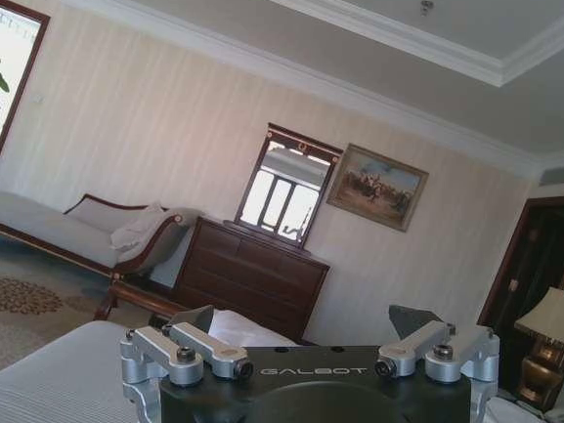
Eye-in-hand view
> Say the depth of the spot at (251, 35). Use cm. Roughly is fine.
338 cm.
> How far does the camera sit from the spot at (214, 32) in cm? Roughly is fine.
359 cm.
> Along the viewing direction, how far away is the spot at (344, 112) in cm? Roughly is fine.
367 cm.
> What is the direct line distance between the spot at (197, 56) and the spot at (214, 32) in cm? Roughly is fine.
27 cm.
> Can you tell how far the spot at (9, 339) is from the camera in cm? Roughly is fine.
200 cm.
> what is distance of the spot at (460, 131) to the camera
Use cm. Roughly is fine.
364 cm.
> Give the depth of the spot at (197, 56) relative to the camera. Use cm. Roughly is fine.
369 cm.
